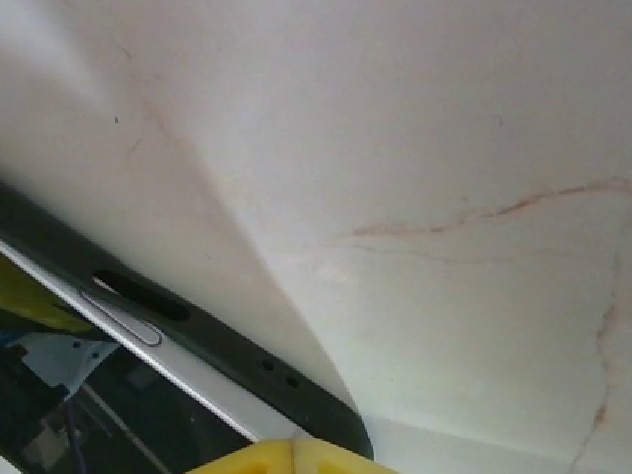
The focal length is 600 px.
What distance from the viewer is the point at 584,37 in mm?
68

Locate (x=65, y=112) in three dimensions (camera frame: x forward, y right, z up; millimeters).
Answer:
(102, -43, 22)

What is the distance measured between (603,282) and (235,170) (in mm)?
54

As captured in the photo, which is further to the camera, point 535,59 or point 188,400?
point 188,400

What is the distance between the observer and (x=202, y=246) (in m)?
0.10

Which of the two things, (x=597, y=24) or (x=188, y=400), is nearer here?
(x=597, y=24)

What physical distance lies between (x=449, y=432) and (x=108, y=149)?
75mm

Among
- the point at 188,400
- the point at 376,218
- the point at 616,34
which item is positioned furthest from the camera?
the point at 188,400

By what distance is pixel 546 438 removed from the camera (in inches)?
3.59

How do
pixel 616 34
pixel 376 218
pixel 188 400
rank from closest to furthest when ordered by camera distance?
pixel 616 34 → pixel 376 218 → pixel 188 400

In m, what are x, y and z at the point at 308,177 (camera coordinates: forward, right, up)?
(0.088, -0.001, 0.009)

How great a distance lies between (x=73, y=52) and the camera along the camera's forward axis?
0.10 meters

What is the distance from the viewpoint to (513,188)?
7.7 cm

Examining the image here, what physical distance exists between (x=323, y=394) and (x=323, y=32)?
0.197 ft

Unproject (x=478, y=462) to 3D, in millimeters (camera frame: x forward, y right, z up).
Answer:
(99, 27, -37)

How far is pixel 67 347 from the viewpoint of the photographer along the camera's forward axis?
125 millimetres

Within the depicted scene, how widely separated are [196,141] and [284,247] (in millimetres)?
22

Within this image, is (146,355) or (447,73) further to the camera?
(146,355)

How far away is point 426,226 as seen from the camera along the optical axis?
8.4 centimetres

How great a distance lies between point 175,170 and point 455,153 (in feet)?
0.15

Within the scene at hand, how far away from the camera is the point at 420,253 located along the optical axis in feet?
0.28

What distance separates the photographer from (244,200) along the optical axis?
0.311 feet

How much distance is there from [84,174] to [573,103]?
80 millimetres
